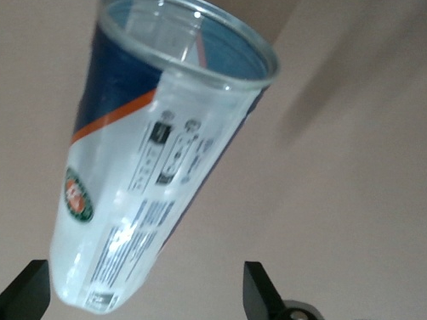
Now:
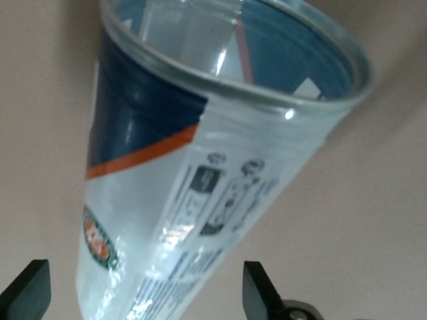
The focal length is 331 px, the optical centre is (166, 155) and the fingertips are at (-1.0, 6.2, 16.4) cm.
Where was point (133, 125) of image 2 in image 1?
[112, 90]
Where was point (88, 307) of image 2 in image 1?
[61, 271]
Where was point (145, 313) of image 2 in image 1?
[109, 268]
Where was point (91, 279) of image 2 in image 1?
[66, 238]
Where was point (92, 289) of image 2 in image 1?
[66, 248]
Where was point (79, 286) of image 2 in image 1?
[53, 251]
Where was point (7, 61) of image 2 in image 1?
[12, 51]
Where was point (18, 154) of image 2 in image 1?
[9, 134]
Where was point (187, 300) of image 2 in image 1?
[147, 257]
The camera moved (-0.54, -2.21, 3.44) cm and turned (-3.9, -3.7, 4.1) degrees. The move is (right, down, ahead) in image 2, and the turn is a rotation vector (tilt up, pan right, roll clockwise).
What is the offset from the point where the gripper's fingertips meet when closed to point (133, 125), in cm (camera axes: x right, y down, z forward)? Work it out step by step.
Same point in image 1: (112, 90)
Lens distortion: small
With the camera's turn undone = (112, 90) rotated by (3.9, 3.7, -4.1) degrees = (128, 70)
Parallax in y = 70 − 125 = -55 px
Pixels from centre = 70 − 155 = -85 px
Depth = (focal length × move down − pixels from centre × move ahead) / parallax = (331 × (-2.21) − (-85) × 3.44) / (-55) = (-731.51 − (-292.4)) / (-55) = -439.11 / (-55) = 8.0 cm
Right of the camera = (x − centre x) × depth / focal length = (133 − 166) × 8.0 / 331 = -0.8 cm
Down from the camera = (y − centre y) × depth / focal length = (125 − 155) × 8.0 / 331 = -0.7 cm
Offset = (right, down, depth) − fingertips = (-0.8, -0.7, 8.0) − (-1.0, 6.2, 16.4) = (0.2, -6.9, -8.4) cm
Between the fingers? no
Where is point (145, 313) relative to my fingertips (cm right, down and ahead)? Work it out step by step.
Same point in image 1: (109, 268)
Lens distortion: small
With the camera's turn undone = (109, 268) rotated by (3.9, 3.7, -4.1) degrees = (139, 245)
Parallax in y = 245 − 313 = -68 px
Pixels from centre = 245 − 155 = 90 px
Depth = (focal length × move down − pixels from centre × move ahead) / parallax = (331 × (-2.21) − 90 × 3.44) / (-68) = (-731.51 − 309.6) / (-68) = -1041.11 / (-68) = 15.3 cm
Right of the camera = (x − centre x) × depth / focal length = (145 − 166) × 15.3 / 331 = -1.0 cm
Down from the camera = (y − centre y) × depth / focal length = (313 − 155) × 15.3 / 331 = 7.3 cm
Offset = (right, down, depth) − fingertips = (-1.0, 7.3, 15.3) − (-1.0, 6.2, 16.4) = (0.0, 1.1, -1.1) cm
Between the fingers? maybe
